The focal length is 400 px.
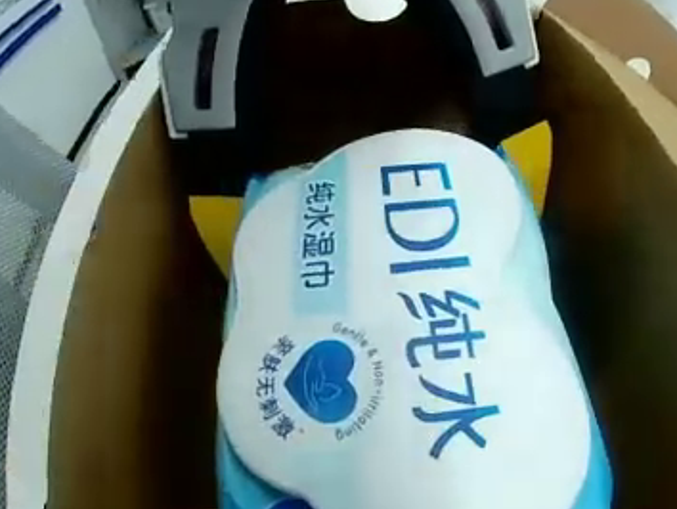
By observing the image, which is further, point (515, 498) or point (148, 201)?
point (148, 201)

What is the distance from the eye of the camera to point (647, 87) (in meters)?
0.147

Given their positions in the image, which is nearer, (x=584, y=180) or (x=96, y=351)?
(x=96, y=351)

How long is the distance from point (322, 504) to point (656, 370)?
0.097 m

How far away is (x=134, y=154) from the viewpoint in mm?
112

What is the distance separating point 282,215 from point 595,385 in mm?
114

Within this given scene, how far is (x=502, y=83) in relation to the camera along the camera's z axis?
116 mm

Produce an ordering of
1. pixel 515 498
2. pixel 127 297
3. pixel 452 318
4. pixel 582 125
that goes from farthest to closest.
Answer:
pixel 582 125 > pixel 127 297 > pixel 452 318 > pixel 515 498

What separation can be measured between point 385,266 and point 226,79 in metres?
0.077

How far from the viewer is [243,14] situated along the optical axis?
0.103 meters

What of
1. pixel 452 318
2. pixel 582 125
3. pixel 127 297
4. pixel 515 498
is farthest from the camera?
pixel 582 125

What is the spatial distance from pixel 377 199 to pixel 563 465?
0.238 feet

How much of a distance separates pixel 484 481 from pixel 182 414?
0.097m

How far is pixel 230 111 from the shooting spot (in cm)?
11.6

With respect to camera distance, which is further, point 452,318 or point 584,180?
point 584,180

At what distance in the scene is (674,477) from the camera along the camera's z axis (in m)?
0.068

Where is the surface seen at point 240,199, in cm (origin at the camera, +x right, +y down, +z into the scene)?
(-3.2, -1.8, 12.7)

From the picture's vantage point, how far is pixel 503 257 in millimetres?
85

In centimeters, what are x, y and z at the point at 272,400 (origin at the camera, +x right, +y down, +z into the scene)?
(-1.3, 2.7, 7.3)

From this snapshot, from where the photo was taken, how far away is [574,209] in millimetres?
128

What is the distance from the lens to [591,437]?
0.207 feet

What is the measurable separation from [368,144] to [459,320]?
0.202 feet

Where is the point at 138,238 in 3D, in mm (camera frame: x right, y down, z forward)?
(-60, -7, 111)
